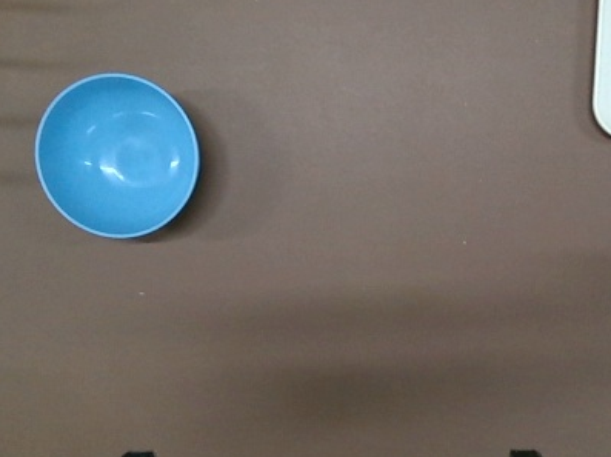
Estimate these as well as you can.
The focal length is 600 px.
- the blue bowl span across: 13 cm
